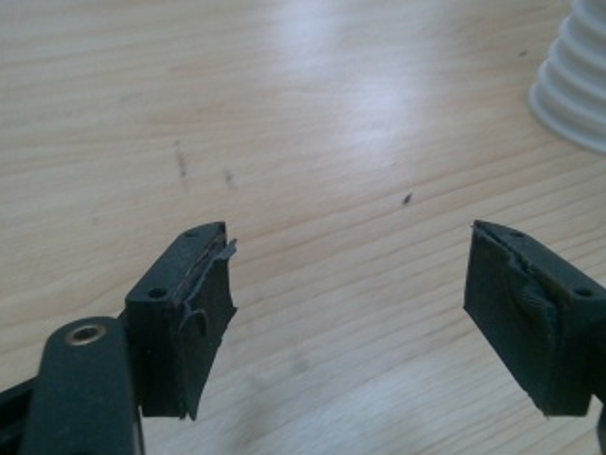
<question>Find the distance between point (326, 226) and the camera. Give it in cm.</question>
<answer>18.7</answer>
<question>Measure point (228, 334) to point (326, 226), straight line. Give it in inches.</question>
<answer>2.6</answer>
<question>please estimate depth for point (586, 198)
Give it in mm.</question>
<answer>201</answer>
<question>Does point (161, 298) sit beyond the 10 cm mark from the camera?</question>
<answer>no</answer>
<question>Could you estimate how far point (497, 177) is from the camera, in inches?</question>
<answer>8.3</answer>
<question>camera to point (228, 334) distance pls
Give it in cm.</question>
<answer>15.3</answer>
